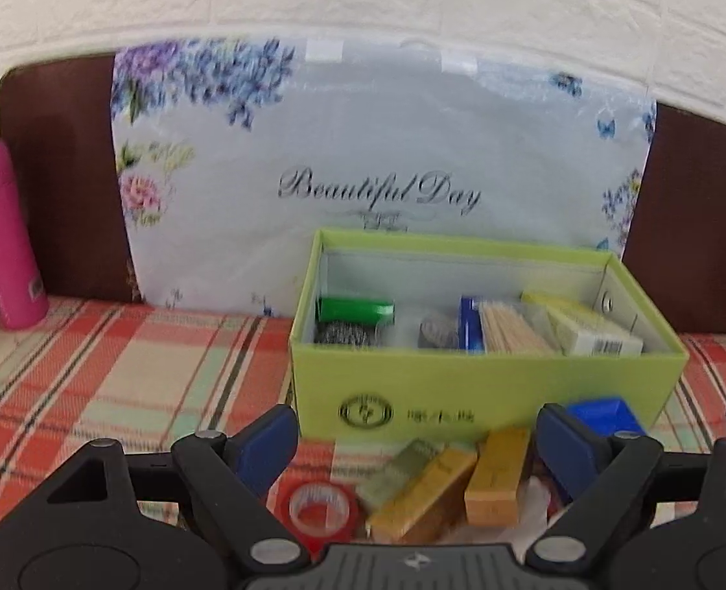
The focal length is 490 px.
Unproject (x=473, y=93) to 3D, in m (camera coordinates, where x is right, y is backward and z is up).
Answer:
(0.085, -0.350, 0.160)

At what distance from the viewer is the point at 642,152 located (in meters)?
0.364

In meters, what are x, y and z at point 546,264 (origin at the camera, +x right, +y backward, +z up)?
(0.167, -0.416, 0.028)

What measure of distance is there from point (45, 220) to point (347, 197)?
12.68 inches

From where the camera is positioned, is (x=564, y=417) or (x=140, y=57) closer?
(x=564, y=417)

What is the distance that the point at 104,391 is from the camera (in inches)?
13.67

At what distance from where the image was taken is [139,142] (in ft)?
1.221

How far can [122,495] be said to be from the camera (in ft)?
0.244

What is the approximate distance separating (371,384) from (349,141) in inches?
7.73

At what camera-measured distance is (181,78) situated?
1.145 ft

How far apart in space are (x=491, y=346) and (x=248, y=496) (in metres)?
0.285

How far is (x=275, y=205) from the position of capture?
1.325 feet

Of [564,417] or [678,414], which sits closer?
[564,417]

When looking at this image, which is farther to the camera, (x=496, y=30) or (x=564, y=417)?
(x=496, y=30)

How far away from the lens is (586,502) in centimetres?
7.0

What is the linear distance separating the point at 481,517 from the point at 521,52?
0.352 meters

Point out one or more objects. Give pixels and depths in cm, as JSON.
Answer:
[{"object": "pink bottle", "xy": [2, 236], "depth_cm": 36.7}, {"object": "lime-green open box", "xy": [487, 380], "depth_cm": 29.0}, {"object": "red tape roll", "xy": [317, 510], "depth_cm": 26.7}, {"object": "floral board", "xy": [383, 178], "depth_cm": 39.0}, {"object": "blue block", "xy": [603, 415], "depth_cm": 28.2}]

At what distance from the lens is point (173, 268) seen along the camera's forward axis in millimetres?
441
